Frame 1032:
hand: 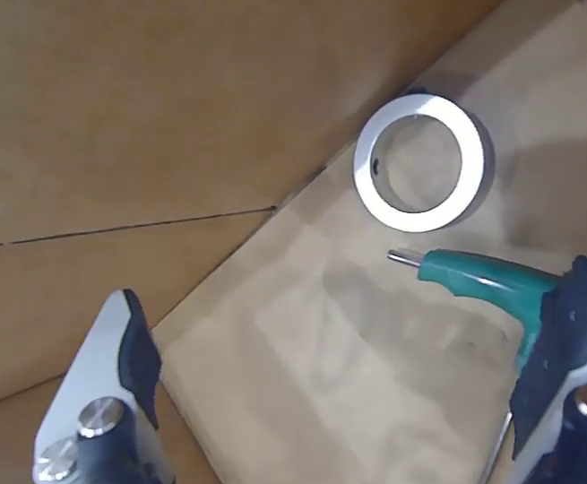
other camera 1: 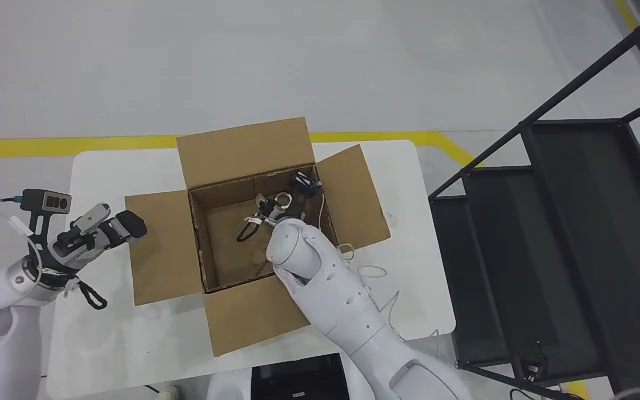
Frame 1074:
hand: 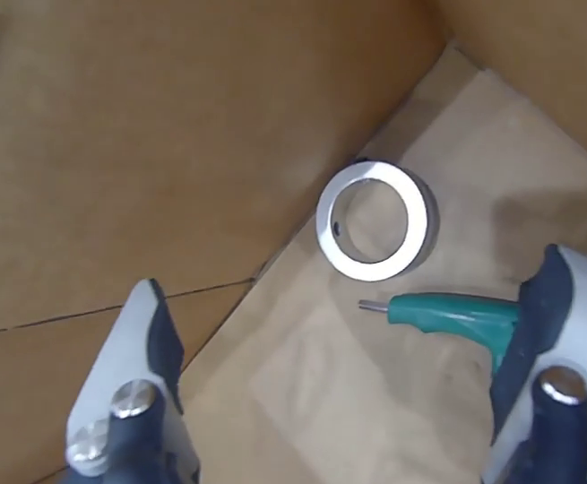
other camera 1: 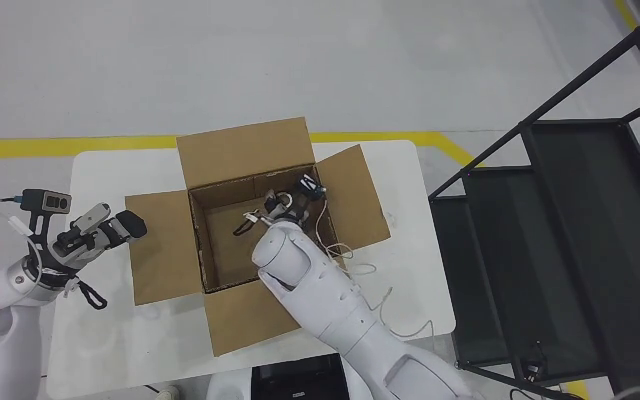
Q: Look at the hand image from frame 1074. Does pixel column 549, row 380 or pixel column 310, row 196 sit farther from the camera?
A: pixel column 310, row 196
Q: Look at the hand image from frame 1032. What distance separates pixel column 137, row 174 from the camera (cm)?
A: about 12.4 cm
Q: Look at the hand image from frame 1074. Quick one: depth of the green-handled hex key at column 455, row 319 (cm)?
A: about 16.3 cm
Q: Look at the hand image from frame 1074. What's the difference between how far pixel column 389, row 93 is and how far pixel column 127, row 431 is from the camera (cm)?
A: about 9.0 cm
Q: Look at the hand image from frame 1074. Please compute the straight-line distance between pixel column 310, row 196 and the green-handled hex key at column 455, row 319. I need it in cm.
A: about 8.5 cm
